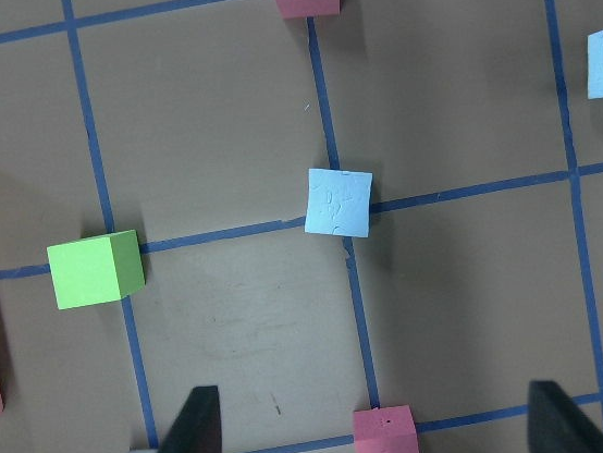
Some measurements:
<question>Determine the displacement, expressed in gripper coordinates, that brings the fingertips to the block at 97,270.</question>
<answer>left by 23.3cm, down by 3.1cm, forward by 30.7cm</answer>
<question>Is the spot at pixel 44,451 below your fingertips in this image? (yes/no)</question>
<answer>yes</answer>
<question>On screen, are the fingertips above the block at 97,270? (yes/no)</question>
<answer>no</answer>
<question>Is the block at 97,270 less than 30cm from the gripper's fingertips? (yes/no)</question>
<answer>no</answer>
